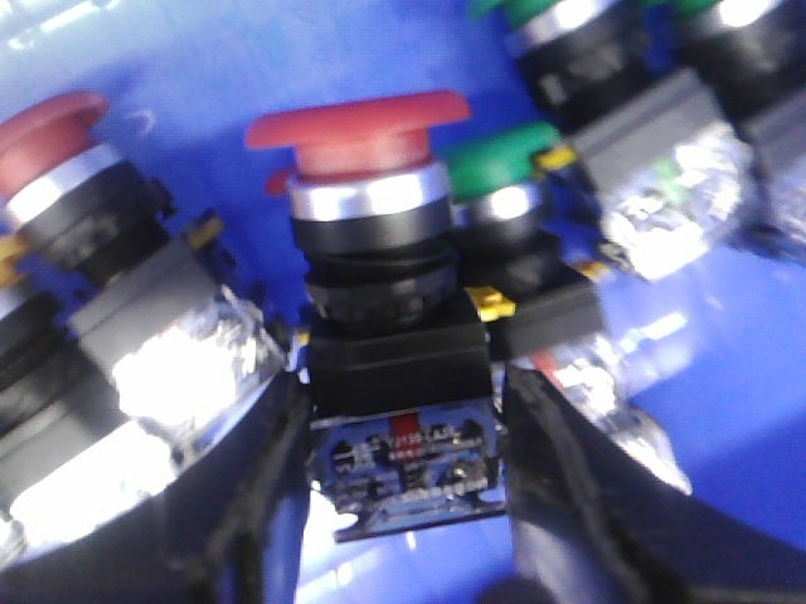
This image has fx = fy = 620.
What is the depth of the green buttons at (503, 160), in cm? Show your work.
True size ≈ 1.2 cm
Edge pixels: (495, 136), (512, 184)
Apparent size = sqrt((512 - 495)^2 + (184 - 136)^2) = 51 px
Depth = focal length * true size / apparent size = 620 * 1.2 / 51 = 14.6 cm
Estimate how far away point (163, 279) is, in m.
0.137
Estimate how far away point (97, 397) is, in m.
0.142
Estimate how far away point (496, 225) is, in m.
0.141
